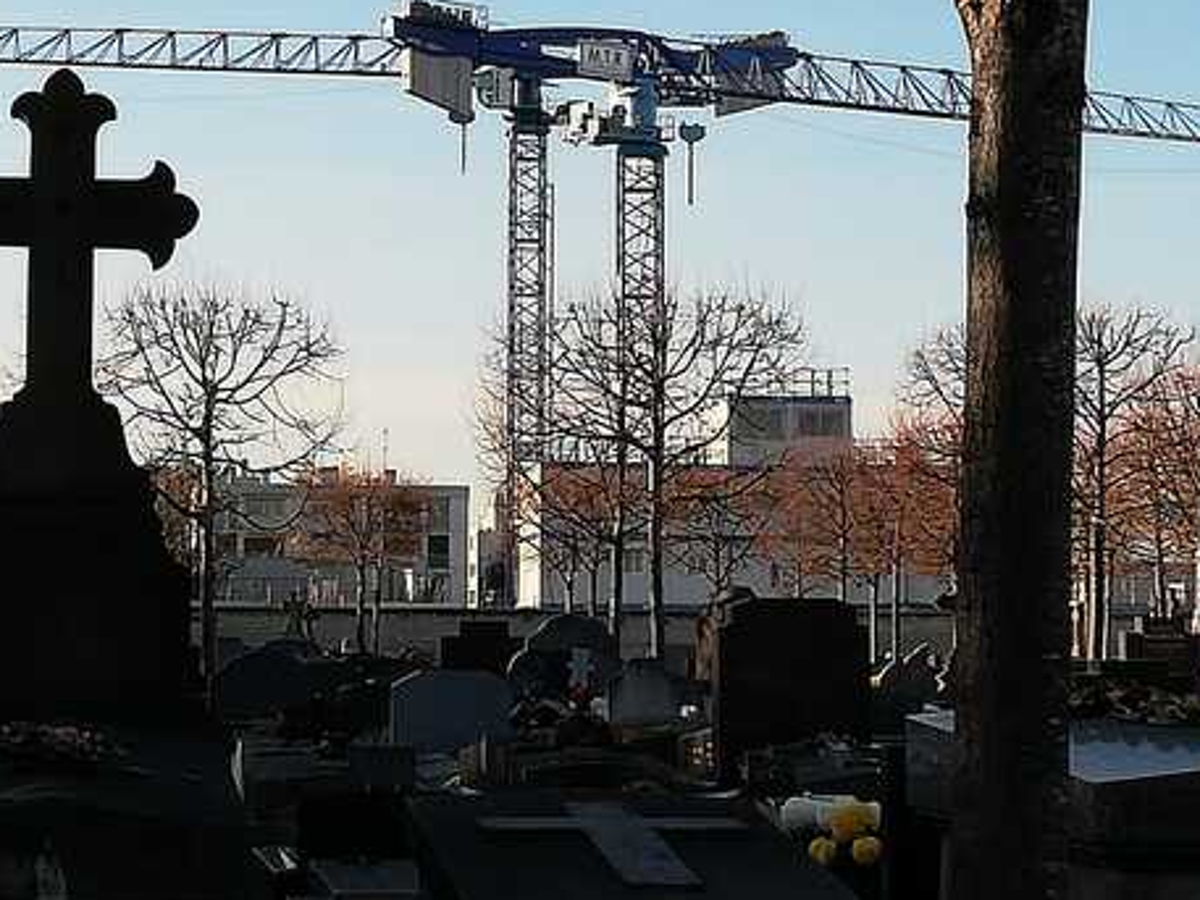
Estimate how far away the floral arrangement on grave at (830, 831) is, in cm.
953.1
